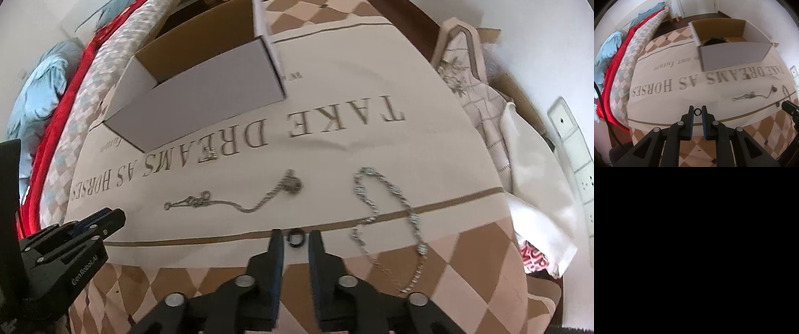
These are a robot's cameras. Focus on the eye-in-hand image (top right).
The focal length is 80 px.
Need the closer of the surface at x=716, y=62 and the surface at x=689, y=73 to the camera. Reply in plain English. I'd say the surface at x=716, y=62.
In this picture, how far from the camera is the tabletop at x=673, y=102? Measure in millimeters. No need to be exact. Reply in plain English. Looks like 154 mm.
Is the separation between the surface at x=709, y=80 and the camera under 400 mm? Yes.
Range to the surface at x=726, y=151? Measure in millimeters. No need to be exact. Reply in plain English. It's 39 mm away.
